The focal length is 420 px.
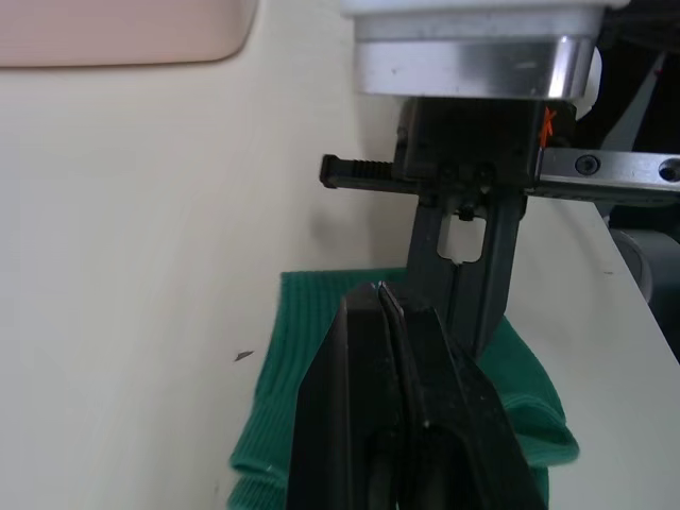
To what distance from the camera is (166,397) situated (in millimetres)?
155

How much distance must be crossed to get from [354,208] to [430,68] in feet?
0.426

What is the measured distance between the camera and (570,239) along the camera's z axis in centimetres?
19.4

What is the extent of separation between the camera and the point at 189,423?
0.148 m

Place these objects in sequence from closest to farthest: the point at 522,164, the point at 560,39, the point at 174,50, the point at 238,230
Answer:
the point at 560,39, the point at 522,164, the point at 238,230, the point at 174,50

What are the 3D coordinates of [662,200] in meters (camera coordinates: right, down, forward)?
(0.087, -0.015, 0.114)

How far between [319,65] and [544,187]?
8.74 inches

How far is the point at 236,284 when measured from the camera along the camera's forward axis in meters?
0.184

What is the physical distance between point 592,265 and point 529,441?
9.9 centimetres

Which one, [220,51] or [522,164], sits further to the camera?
[220,51]

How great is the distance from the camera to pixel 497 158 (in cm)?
11.4

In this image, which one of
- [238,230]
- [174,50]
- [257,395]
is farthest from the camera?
[174,50]

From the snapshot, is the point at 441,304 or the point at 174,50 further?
the point at 174,50

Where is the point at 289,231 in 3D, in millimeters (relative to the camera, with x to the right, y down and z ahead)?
(-25, -11, 201)

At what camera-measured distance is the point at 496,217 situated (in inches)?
4.73

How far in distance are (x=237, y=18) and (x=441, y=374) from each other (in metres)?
0.294

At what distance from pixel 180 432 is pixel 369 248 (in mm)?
106

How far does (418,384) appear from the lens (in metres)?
0.061

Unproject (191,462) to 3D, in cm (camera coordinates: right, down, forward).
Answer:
(-5.1, 7.0, 14.0)

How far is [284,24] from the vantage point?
1.100ft

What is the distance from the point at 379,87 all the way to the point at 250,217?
136 mm

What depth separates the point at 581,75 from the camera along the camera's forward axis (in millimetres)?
77

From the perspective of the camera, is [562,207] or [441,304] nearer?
[441,304]
